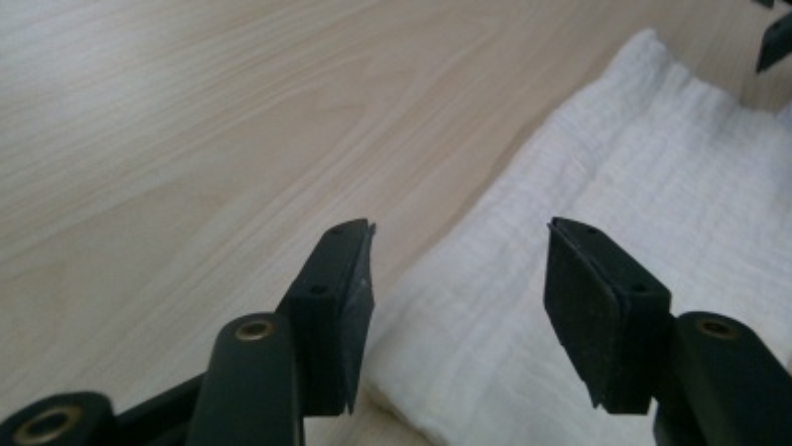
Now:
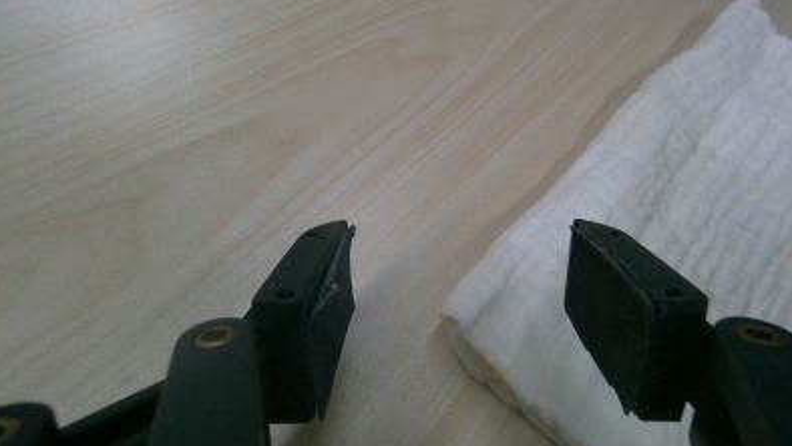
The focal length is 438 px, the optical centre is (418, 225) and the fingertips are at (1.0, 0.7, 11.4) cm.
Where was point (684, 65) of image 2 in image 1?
[584, 99]
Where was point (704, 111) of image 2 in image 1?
[602, 141]
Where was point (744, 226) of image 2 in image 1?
[637, 243]
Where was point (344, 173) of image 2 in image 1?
[264, 224]
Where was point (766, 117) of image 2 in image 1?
[663, 141]
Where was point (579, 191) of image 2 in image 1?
[478, 227]
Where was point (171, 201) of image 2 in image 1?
[95, 264]
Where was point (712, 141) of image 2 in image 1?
[610, 168]
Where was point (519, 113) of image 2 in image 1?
[433, 154]
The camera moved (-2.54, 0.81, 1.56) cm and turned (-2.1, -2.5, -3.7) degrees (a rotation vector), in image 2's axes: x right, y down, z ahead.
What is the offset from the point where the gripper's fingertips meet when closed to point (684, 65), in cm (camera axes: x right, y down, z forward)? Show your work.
Match in image 1: (584, 99)
Lens distortion: small
Without the rotation = (584, 99) rotated by (2.1, 2.5, 3.7) degrees = (617, 91)
Shift in x = 617 - 684 = -67 px
Pixels from centre = 617 - 418 = 199 px
Depth = (focal length * move right - pixels from centre * move ahead) / shift = (438 * (-2.54) - 199 * 1.56) / (-67) = (-1112.52 - 310.44) / (-67) = -1422.96 / (-67) = 21.2 cm
Right of the camera = (x - centre x) * depth / focal length = (684 - 418) * 21.2 / 438 = 12.9 cm
Down from the camera = (y - centre y) * depth / focal length = (65 - 225) * 21.2 / 438 = -7.7 cm
From the fingertips = (right, down, depth) - fingertips = (12.9, -7.7, 21.2) - (1.0, 0.7, 11.4) = (11.9, -8.4, 9.8) cm
Is that point where the fingertips would close? no
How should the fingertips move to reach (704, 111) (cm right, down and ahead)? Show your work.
Match in image 1: (602, 141)
Lens distortion: small
Without the rotation = (602, 141) rotated by (2.1, 2.5, 3.7) degrees = (632, 135)
Shift in x = 632 - 704 = -72 px
Pixels from centre = 632 - 418 = 214 px
Depth = (focal length * move right - pixels from centre * move ahead) / shift = (438 * (-2.54) - 214 * 1.56) / (-72) = (-1112.52 - 333.84) / (-72) = -1446.36 / (-72) = 20.1 cm
Right of the camera ~ 13.3 cm
Down from the camera ~ -5.3 cm
From the fingertips = (right, down, depth) - fingertips = (13.3, -5.3, 20.1) - (1.0, 0.7, 11.4) = (12.3, -6.0, 8.7) cm
Is that point where the fingertips would close? no
